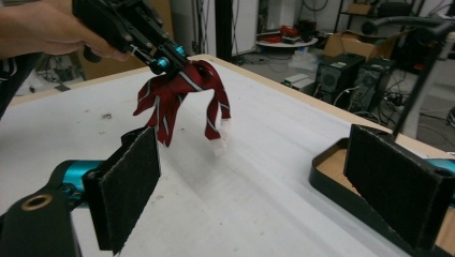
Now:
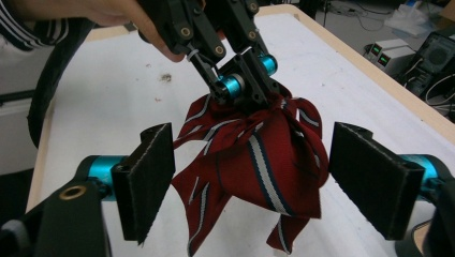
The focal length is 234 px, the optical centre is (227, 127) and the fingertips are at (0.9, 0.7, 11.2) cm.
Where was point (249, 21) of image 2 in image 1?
[160, 29]
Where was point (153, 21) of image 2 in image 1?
[105, 38]
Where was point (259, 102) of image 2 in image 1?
[179, 68]
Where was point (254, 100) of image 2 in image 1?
[177, 67]
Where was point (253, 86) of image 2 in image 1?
[174, 60]
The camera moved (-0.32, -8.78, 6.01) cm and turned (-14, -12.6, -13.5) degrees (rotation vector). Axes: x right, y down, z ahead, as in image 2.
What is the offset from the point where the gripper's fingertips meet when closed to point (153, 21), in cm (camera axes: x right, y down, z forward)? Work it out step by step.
Same point in image 1: (105, 38)
Lens distortion: small
Corrected for the turn = (105, 38) rotated by (14, 12.6, 13.5) degrees = (184, -48)
Disparity in y = -48 − 21 = -69 px
Pixels from centre = -48 − 127 = -175 px
Depth = (focal length × move down − pixels from centre × move ahead) / disparity = (234 × (-8.78) − (-175) × 6.01) / (-69) = (-2054.52 − (-1051.75)) / (-69) = -1002.77 / (-69) = 14.5 cm
Right of the camera = (x − centre x) × depth / focal length = (153 − 227) × 14.5 / 234 = -4.6 cm
Down from the camera = (y − centre y) × depth / focal length = (21 − 127) × 14.5 / 234 = -6.6 cm
Offset = (right, down, depth) − fingertips = (-4.6, -6.6, 14.5) − (0.9, 0.7, 11.2) = (-5.5, -7.3, 3.3) cm
Is that point where the fingertips would close? no
